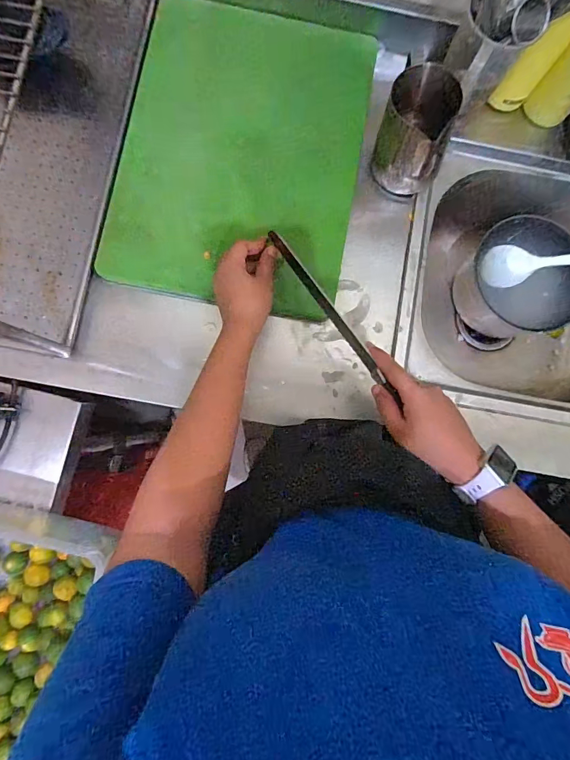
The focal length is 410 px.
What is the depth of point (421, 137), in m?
0.444
